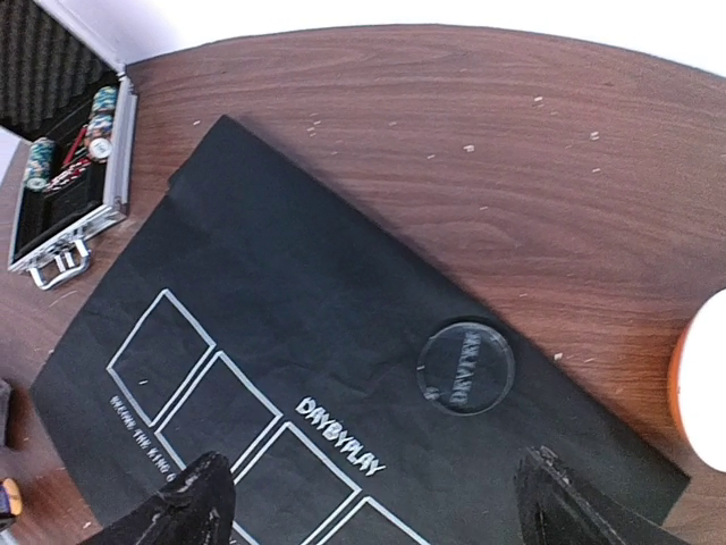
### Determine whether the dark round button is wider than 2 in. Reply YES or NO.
YES

